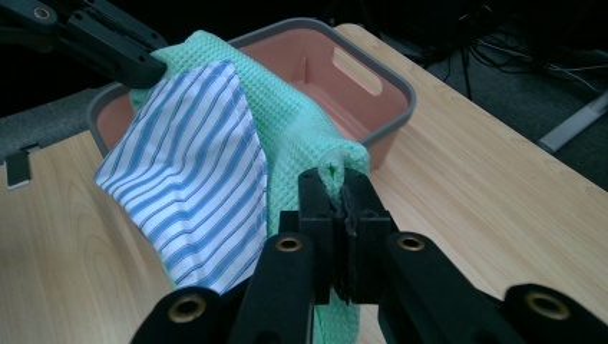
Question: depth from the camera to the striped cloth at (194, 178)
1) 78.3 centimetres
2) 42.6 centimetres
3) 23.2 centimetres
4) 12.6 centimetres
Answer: 4

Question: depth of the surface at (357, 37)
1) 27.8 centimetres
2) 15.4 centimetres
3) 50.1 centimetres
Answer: 3

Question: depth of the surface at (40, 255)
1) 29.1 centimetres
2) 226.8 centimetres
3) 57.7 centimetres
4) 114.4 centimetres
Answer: 1

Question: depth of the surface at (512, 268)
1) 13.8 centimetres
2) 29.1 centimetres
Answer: 2

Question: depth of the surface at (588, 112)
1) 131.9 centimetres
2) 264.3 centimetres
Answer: 1

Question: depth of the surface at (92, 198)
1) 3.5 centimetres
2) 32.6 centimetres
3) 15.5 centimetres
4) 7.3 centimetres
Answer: 2

